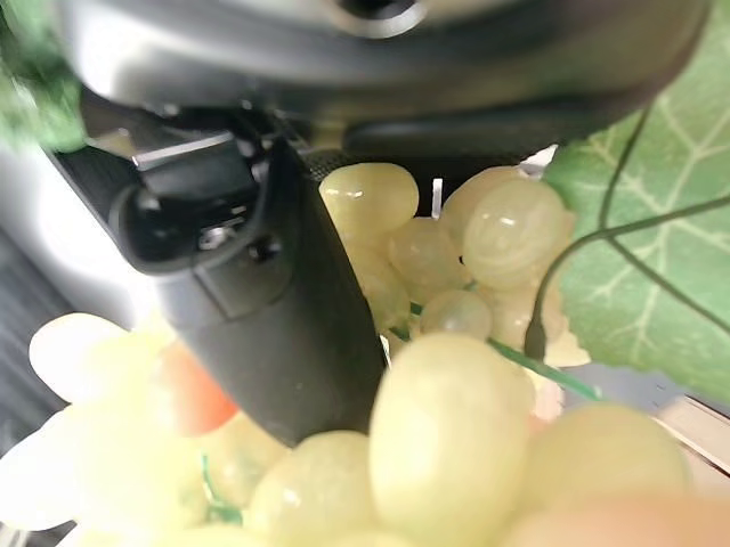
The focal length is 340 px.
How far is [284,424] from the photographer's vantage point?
0.076 m

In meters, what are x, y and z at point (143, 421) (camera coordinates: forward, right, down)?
(0.081, -0.052, 0.032)

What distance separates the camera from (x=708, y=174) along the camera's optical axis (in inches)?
2.94

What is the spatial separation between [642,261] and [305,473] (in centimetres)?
9.9

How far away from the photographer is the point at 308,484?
6.8 cm

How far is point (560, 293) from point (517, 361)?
0.024 meters

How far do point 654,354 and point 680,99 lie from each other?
0.067m

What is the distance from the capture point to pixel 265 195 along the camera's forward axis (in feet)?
0.179

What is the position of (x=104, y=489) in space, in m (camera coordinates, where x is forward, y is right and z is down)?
(0.080, -0.061, 0.048)

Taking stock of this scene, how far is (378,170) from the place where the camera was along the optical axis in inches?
3.76

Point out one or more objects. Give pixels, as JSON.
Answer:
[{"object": "grapes", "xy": [455, 457]}]

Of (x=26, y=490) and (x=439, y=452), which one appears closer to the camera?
(x=439, y=452)

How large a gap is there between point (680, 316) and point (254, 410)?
0.109 meters

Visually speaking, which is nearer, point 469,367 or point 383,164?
point 469,367

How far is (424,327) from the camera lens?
9.9 centimetres

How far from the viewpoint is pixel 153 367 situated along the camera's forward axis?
0.082m

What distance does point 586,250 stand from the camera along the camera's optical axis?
0.314 feet
